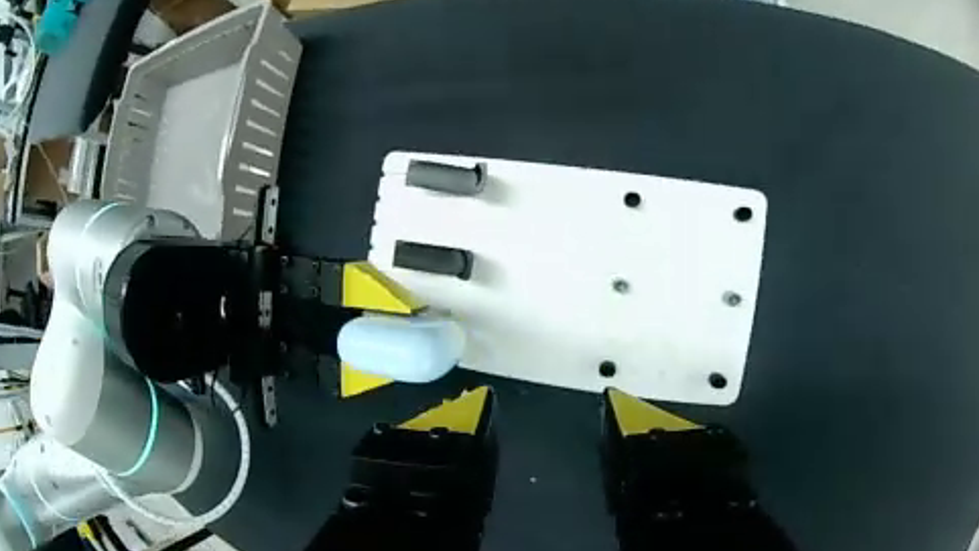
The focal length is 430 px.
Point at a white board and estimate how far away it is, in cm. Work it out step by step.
Location: (588, 283)
Edge pixels: (550, 383), (576, 167)
Apparent size = √((576 - 550)² + (383 - 167)²) = 218 px
Real size ≈ 15.7 cm
Distance from the camera = focal length × real size / apparent size = 430 × 15.7 / 218 = 31.0 cm
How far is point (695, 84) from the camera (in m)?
0.304
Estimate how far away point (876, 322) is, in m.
0.264
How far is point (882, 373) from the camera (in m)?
0.259
